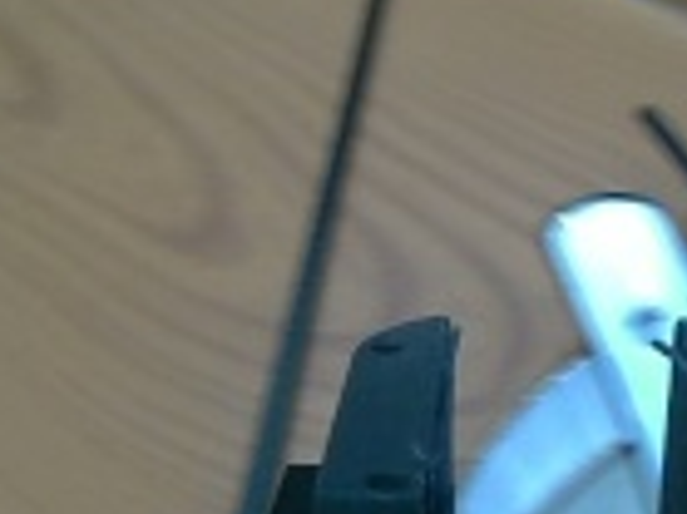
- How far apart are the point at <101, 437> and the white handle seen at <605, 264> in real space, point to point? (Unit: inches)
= 5.3
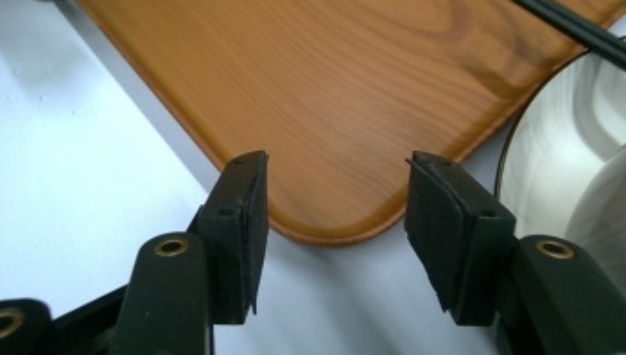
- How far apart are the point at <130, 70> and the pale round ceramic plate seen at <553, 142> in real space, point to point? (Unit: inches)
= 7.0
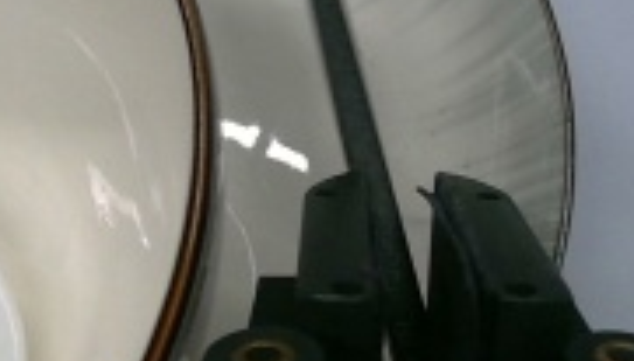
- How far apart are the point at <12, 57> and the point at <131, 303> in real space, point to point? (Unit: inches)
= 1.7
